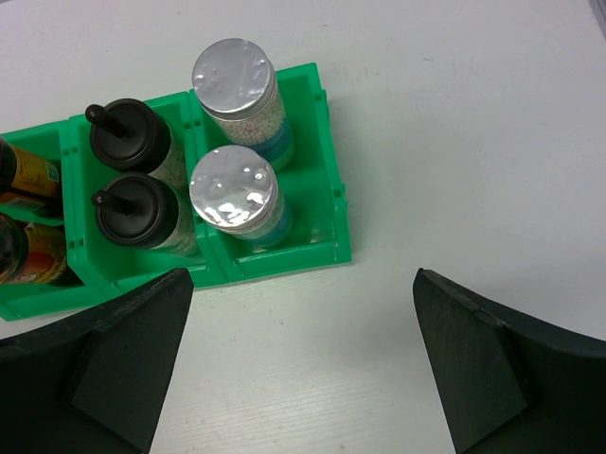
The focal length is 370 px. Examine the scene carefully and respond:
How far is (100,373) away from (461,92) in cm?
41.6

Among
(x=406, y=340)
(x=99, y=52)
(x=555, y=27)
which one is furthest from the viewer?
(x=99, y=52)

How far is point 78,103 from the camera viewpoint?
44.4cm

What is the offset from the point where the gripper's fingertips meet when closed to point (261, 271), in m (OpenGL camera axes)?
(-0.036, -0.023, -0.206)

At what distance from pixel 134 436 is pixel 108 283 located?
0.283 metres

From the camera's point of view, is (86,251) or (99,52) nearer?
(86,251)

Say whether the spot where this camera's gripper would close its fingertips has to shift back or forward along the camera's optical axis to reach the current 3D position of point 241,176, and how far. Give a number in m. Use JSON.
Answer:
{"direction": "forward", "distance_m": 0.099}

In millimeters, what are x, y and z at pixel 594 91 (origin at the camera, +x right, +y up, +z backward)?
(302, 138, -378)

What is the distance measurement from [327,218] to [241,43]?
0.618 feet

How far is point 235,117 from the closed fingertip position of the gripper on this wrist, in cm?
15.6

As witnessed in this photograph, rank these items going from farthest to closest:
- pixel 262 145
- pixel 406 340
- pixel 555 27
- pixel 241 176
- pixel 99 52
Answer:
pixel 99 52 > pixel 555 27 > pixel 406 340 > pixel 262 145 > pixel 241 176

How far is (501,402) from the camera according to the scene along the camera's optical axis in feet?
0.268

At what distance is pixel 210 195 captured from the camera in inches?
9.78

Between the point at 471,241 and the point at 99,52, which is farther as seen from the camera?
the point at 99,52

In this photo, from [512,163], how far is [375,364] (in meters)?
0.245

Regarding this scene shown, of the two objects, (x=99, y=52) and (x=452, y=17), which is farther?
(x=99, y=52)

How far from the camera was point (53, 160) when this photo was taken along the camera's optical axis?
1.250 ft

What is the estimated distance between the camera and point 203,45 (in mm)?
436

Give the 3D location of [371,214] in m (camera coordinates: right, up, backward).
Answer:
(0.074, 0.012, -0.385)

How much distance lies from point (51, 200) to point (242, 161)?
250 mm

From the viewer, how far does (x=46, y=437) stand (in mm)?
70

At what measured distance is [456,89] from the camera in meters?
0.394

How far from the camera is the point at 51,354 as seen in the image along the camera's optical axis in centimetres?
7.0

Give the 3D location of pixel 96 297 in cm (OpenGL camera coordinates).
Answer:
(-19.9, -7.1, -36.2)

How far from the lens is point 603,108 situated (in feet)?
1.228

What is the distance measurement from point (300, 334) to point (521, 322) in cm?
30.4

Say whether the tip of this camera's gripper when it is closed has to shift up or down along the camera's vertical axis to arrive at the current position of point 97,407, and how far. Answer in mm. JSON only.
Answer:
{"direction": "down", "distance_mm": 21}
